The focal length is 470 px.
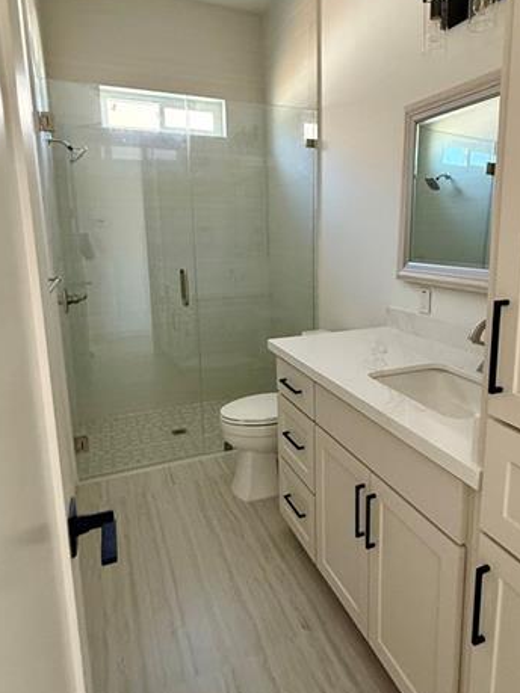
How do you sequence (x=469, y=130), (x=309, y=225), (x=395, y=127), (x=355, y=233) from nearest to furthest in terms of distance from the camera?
(x=469, y=130) < (x=395, y=127) < (x=355, y=233) < (x=309, y=225)

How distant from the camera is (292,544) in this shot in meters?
2.12

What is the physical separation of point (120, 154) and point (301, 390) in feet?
6.94

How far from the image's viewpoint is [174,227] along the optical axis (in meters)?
3.19

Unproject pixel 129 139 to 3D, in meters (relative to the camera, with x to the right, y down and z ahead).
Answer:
(-0.80, -1.32, 2.98)

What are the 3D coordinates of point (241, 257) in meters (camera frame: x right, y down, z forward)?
(-0.11, -0.65, 3.32)

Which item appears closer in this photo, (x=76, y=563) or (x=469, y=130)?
(x=76, y=563)

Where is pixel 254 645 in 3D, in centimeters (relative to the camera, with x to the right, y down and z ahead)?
(0, 99, 164)

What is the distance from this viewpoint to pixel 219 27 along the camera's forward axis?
318 cm

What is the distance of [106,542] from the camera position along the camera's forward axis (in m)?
0.78

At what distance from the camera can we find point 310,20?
256 cm

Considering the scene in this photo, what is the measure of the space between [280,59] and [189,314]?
1844mm

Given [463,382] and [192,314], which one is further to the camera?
[192,314]

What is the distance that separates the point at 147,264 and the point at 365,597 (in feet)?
8.23

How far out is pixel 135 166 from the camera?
3.06 meters

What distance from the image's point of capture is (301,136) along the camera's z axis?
2.82 meters

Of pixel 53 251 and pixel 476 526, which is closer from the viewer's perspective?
pixel 476 526

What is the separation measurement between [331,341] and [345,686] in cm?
116

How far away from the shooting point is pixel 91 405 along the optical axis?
3.32m

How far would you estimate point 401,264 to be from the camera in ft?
6.40

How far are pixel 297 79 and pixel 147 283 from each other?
5.47 feet

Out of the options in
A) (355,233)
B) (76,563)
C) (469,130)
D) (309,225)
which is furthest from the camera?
(309,225)

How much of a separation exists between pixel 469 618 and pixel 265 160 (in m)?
2.98
